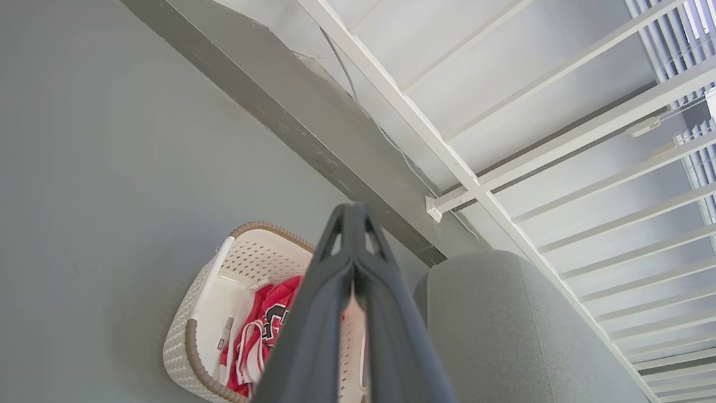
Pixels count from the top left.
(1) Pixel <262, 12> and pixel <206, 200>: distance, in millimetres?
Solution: ~549 mm
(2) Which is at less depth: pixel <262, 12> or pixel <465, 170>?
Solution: pixel <262, 12>
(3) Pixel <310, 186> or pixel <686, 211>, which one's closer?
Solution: pixel <310, 186>
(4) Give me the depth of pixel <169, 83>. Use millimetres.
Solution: ~623 mm
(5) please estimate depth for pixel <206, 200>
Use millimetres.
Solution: ~578 mm
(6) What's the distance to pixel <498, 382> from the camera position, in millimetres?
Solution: ~559 mm
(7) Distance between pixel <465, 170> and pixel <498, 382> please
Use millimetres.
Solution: ~583 mm
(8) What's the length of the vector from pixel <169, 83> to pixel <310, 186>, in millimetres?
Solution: ~378 mm
